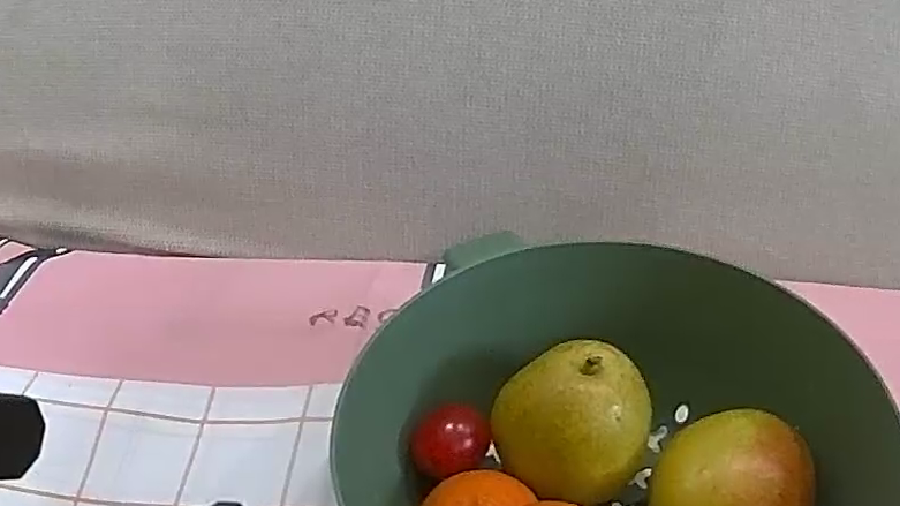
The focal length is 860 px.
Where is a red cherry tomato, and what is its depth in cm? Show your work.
Pixel: (451, 440)
Opposite edges: (409, 454), (489, 427)
Apparent size = √((489 - 409)² + (454 - 427)²) = 84 px
Actual size ≈ 3.2 cm
Depth = focal length · actual size / apparent size = 860 · 3.2 / 84 = 32.8 cm
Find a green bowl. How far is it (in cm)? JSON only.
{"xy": [781, 329], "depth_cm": 31.9}
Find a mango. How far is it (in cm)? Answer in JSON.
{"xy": [733, 481], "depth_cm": 28.9}
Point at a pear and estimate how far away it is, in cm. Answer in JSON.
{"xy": [572, 421], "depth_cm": 29.7}
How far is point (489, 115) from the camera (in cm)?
44.0
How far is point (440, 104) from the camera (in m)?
0.437
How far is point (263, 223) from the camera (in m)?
0.458
